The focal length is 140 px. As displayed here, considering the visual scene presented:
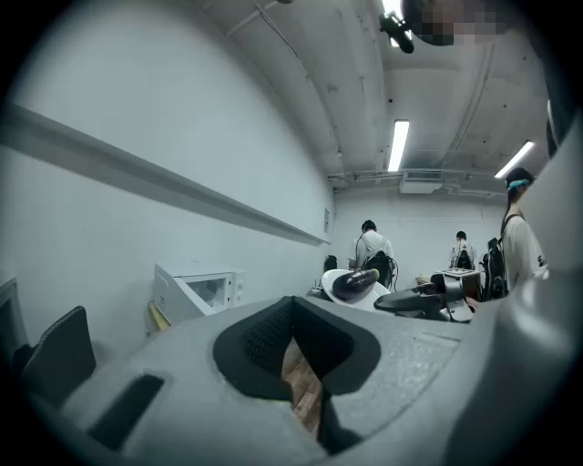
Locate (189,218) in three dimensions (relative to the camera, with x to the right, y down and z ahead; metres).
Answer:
(-0.707, -0.080, 0.811)

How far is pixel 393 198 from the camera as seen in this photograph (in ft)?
10.14

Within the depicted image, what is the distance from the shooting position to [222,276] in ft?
2.31

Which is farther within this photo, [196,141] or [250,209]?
[250,209]

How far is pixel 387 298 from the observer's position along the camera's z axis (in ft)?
0.67

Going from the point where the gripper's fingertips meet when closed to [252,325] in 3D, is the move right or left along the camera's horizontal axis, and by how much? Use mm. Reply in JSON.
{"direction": "left", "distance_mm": 29}

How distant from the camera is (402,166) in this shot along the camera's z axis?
7.544 feet

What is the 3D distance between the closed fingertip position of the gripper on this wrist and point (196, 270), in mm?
750

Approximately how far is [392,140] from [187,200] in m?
2.58

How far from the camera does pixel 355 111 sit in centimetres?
157.8

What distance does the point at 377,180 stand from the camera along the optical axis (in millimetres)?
3044

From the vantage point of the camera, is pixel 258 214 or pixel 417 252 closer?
pixel 258 214

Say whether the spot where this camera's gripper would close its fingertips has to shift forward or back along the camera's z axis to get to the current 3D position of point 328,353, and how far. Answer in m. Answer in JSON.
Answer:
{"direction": "back", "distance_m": 0.045}

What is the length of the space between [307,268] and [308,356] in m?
2.59

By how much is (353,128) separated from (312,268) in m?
2.73

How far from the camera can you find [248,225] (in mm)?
1302

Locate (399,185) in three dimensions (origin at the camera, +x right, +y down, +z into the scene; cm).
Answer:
(276.9, -117.7, 294.9)

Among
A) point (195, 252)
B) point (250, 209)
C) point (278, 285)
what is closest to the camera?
point (195, 252)

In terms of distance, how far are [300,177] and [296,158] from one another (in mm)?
277

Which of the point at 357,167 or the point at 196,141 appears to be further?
the point at 357,167

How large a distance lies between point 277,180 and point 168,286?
51.89 inches

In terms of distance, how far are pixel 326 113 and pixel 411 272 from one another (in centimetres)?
379.2

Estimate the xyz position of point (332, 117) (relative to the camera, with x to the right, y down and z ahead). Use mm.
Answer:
(624, -1786, 1774)

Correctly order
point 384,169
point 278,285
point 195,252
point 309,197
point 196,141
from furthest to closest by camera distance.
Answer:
point 384,169, point 309,197, point 278,285, point 195,252, point 196,141

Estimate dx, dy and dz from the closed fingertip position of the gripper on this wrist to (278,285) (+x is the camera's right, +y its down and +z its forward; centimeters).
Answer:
(-19.8, 68.2, 165.1)

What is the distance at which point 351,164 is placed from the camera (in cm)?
278.5

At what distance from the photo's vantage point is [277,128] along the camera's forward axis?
139.4 cm
